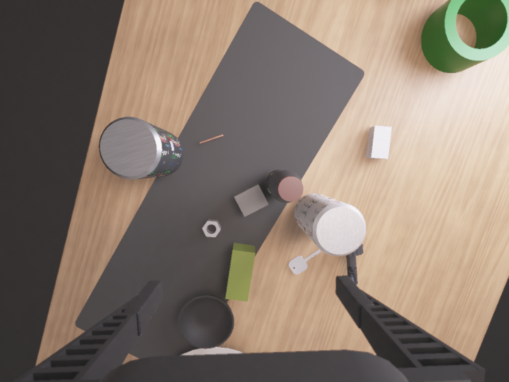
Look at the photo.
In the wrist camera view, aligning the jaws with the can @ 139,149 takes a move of 13 centimeters left and 9 centimeters up.
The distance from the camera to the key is 42 centimeters.
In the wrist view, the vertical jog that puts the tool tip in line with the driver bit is 11 centimeters up.
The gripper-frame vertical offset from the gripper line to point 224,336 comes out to 21 centimeters down.
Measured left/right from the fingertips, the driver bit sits 6 centimeters left.
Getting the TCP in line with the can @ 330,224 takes 10 centimeters right and 0 centimeters up.
